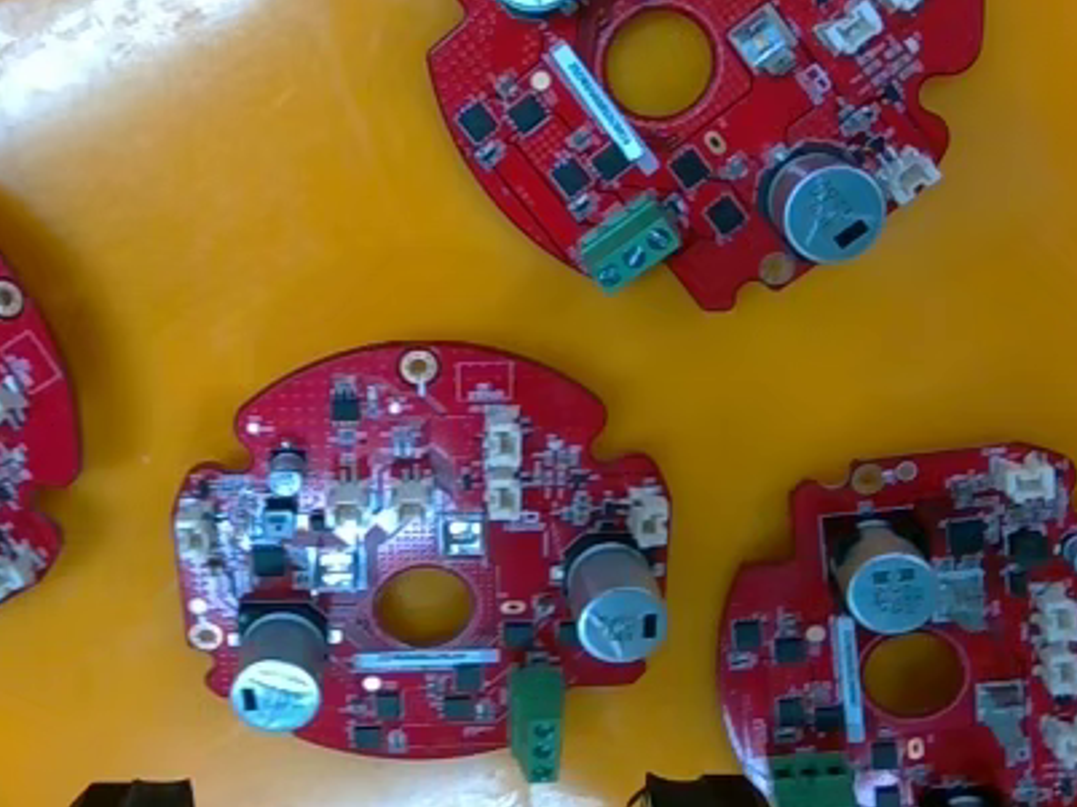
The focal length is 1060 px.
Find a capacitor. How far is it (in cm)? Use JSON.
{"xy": [614, 599], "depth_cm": 18.1}
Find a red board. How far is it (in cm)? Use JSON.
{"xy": [1000, 617], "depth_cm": 20.0}
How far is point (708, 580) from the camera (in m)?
0.208
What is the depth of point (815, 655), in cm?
20.8
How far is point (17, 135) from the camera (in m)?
0.188
